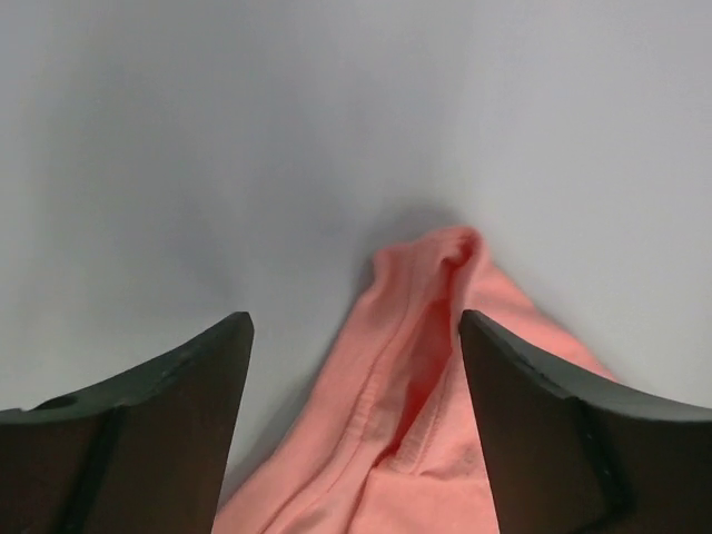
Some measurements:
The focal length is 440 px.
[INFO] the bunched sleeve hem at pixel (428, 367) depth value: 6.9 inches
[INFO] pixel (241, 484) z distance from camera: 7.1 inches
[INFO] camera-to-pixel (226, 325) distance: 5.1 inches
